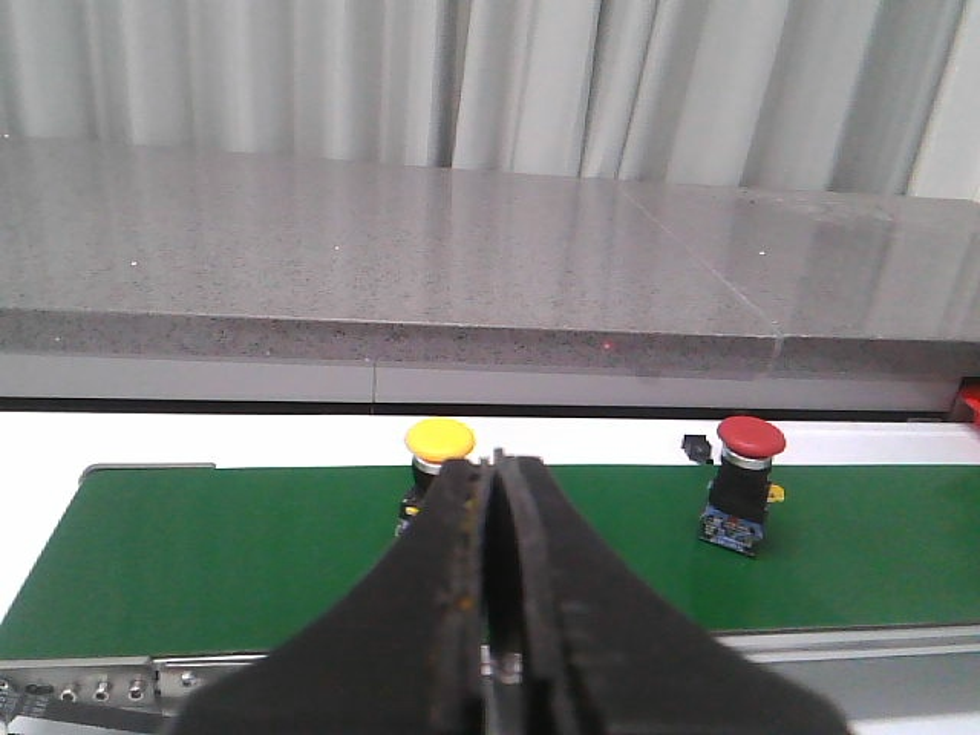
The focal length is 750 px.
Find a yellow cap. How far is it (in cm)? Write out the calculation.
Location: (437, 440)
Opposite edges: (406, 441), (473, 441)
Span in the image = 473 − 406 = 67 px
Physical span ≈ 3.9 cm
Distance from the camera = focal length × physical span ÷ span in the image = 750 × 3.9 ÷ 67 = 43.7 cm
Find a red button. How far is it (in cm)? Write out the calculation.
Location: (751, 437)
Opposite edges: (721, 437), (784, 437)
Span in the image = 784 − 721 = 63 px
Physical span ≈ 3.6 cm
Distance from the camera = focal length × physical span ÷ span in the image = 750 × 3.6 ÷ 63 = 42.9 cm
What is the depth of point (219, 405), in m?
0.673
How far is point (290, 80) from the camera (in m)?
1.164
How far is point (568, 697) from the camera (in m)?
0.064
